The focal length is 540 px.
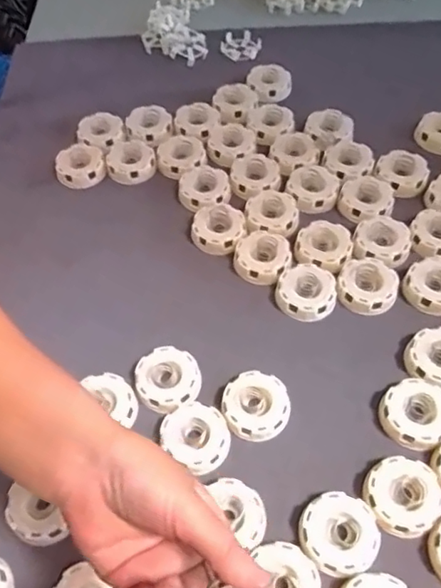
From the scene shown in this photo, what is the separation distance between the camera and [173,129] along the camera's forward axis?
0.79 meters

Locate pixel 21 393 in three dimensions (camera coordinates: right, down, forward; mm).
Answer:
(-103, 52, 277)

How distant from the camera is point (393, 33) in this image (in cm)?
102.3

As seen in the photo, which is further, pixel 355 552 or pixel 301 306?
pixel 301 306

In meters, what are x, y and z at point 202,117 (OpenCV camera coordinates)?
(-0.026, -0.257, 0.796)

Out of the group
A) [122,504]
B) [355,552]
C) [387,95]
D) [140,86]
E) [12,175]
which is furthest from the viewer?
[387,95]

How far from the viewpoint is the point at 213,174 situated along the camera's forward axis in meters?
0.72

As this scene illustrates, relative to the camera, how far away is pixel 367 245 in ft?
2.12

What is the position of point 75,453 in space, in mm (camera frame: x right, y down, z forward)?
(-71, 78, 263)

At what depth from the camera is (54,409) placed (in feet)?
0.90

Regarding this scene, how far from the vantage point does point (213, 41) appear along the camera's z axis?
0.92 meters

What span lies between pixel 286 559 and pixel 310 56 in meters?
1.00

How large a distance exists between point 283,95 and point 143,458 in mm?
689

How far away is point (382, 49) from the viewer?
3.509ft

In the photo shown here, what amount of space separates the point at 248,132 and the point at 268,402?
40.9cm

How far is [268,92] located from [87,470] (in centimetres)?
69.6

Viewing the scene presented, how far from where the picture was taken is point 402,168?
0.72m

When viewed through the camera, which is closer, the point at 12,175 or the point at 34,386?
the point at 34,386

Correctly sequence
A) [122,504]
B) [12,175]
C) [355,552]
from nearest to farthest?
[122,504] < [355,552] < [12,175]

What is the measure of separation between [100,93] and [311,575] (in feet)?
2.43

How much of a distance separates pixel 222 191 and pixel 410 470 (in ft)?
1.31

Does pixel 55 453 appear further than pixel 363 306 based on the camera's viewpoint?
No

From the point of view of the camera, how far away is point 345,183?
2.330ft
